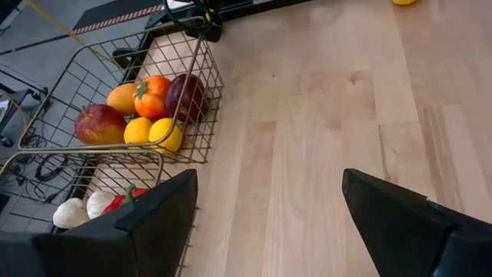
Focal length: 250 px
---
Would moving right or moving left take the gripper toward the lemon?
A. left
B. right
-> A.
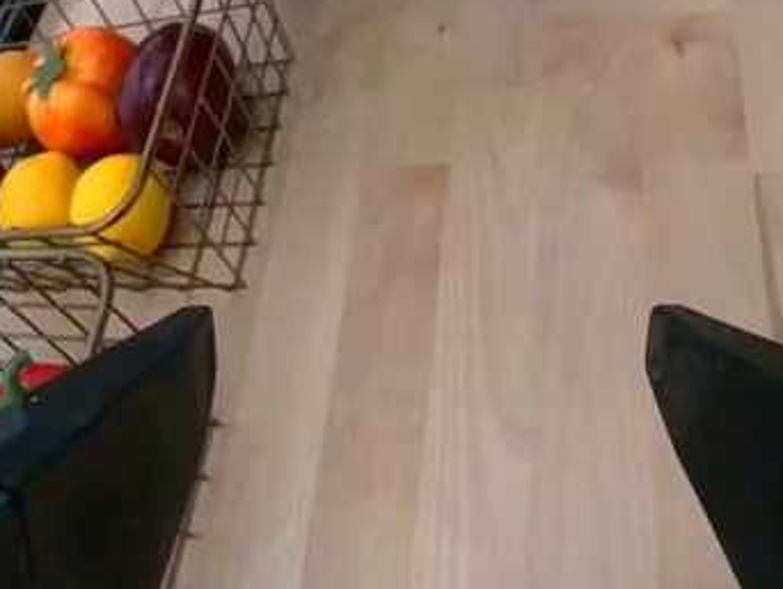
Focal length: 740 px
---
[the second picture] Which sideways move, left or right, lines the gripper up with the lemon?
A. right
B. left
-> B.
